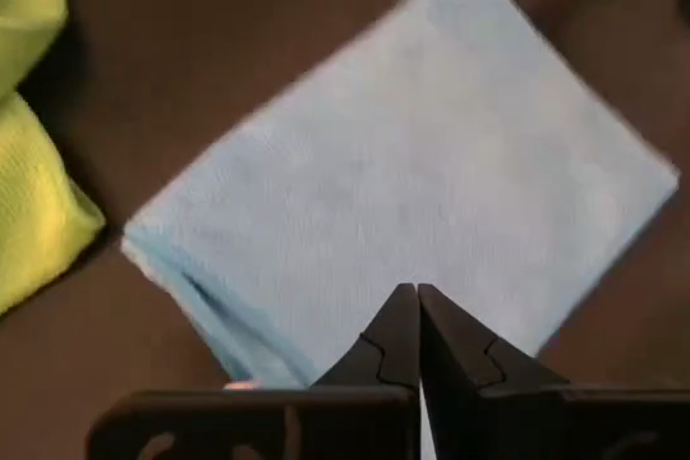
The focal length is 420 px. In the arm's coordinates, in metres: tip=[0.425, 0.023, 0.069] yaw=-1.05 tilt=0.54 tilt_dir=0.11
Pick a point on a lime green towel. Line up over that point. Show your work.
Lime green towel: at (33, 217)
Going straight down, the gripper lands at: (364, 300)
Error right in the image ≈ -0.122 m
Error up in the image ≈ 0.028 m
Image right, in the arm's axes = (cos(yaw), sin(yaw)) = (cos(-1.05), sin(-1.05)) = (0.498, -0.867)
Image up, in the arm's axes = (-sin(yaw), cos(yaw)) = (0.867, 0.498)
Move = error right × image right + error up × image up = -0.122 × (0.498, -0.867) + 0.028 × (0.867, 0.498) = (-0.036, 0.120) m
Target = tip + move = (0.425, 0.023) + (-0.036, 0.120) = (0.389, 0.143) m
Distance to move = √((-0.036)² + 0.120²) = 0.125 m
Lined up before the move (within 0.02 m)? 0.125 ≥ 0.02, so no
